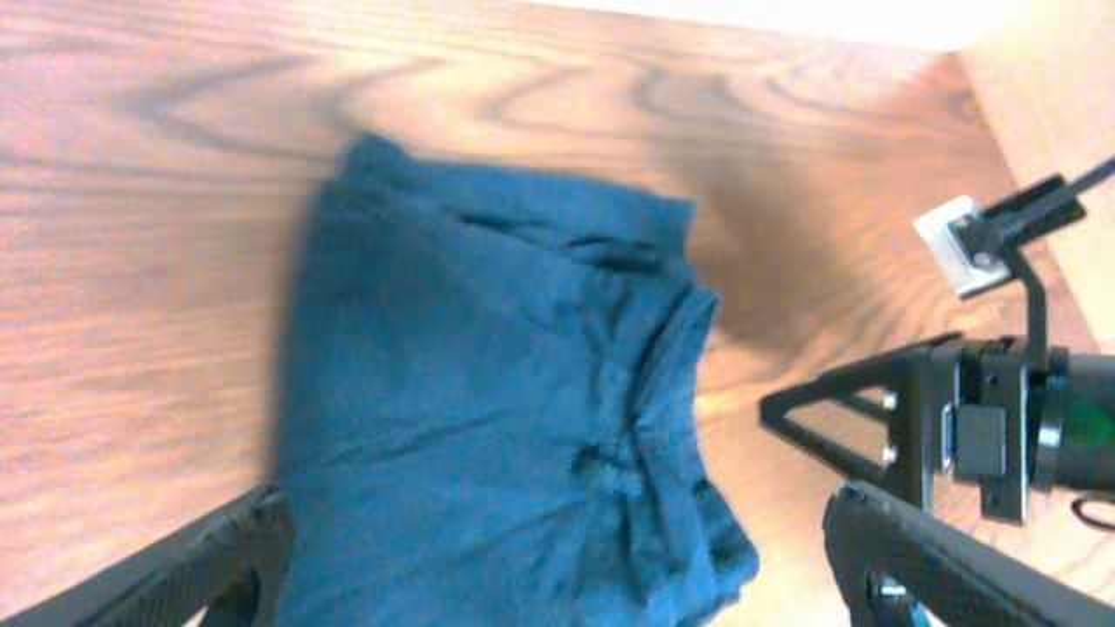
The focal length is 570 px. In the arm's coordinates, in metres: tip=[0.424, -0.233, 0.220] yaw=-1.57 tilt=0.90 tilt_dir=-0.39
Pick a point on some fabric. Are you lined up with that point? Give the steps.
Fabric: pixel (490, 471)
Spot straight below the gripper: (368, 520)
Offset right in the image ~ 0.061 m
Offset up in the image ~ 0.026 m
Image right, in the arm's axes = (cos(yaw), sin(yaw)) = (cos(-1.57), sin(-1.57)) = (0.001, -1.000)
Image up, in the arm's axes = (-sin(yaw), cos(yaw)) = (1.000, 0.001)
Move = offset right * image right + offset up * image up = 0.061 * (0.001, -1.000) + 0.026 * (1.000, 0.001) = (0.026, -0.061) m
New position = tip + move = (0.424, -0.233) + (0.026, -0.061) = (0.450, -0.294) m
Length of the move = sqrt(0.026**2 + (-0.061)**2) = 0.066 m
Lined up (within 0.02 m)? 0.066 >= 0.02, so no
